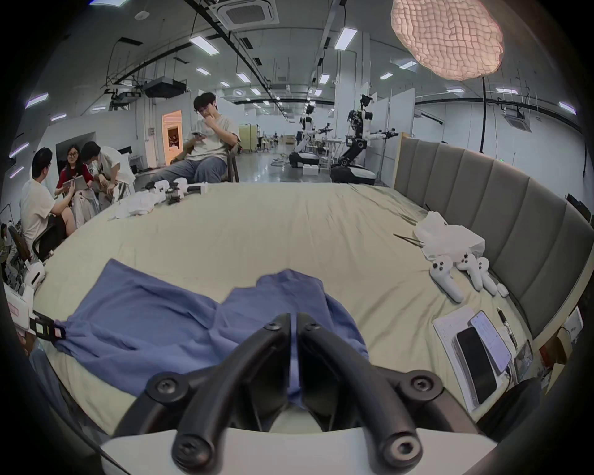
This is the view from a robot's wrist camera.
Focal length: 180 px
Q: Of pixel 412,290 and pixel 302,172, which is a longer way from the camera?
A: Pixel 302,172
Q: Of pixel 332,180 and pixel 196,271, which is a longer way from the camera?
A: Pixel 332,180
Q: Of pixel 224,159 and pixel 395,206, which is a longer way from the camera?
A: Pixel 224,159
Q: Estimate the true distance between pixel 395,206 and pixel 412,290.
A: 52.8 centimeters
